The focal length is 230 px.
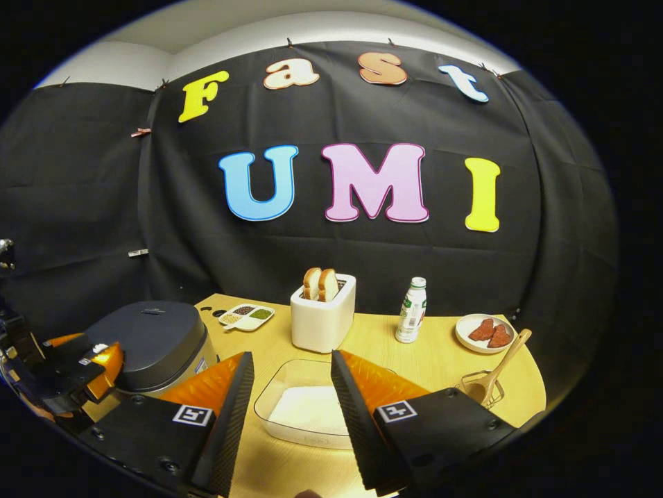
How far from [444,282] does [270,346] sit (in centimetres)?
67.1

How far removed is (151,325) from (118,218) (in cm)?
87.7

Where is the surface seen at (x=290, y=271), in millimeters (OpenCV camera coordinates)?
(-156, 101, 846)

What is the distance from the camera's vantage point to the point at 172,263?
0.793 metres

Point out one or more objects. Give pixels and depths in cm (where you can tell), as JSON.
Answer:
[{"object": "wire chopstick holder", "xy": [500, 392]}, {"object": "toaster", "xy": [322, 319], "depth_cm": 48.8}, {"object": "dark rice cooker", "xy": [152, 340], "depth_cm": 20.5}, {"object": "bottle", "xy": [412, 310], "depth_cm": 52.9}, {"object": "plate", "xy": [469, 340], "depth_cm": 50.2}, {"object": "pale wooden table", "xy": [399, 360], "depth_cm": 48.2}]

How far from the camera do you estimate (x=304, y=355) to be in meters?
0.509

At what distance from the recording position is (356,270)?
817 mm

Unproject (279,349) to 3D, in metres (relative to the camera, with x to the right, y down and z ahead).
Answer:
(-0.128, 0.303, 0.527)

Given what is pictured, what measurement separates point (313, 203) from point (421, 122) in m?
0.567

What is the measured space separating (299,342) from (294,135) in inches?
31.11

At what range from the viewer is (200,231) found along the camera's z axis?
78.2 cm

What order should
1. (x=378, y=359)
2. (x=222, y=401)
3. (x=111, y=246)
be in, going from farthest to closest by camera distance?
(x=111, y=246)
(x=378, y=359)
(x=222, y=401)

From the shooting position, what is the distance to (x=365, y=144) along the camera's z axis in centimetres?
72.0

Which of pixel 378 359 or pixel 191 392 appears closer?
pixel 191 392

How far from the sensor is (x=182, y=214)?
757 millimetres

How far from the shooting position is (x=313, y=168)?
2.482ft

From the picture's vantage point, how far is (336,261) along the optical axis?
819mm
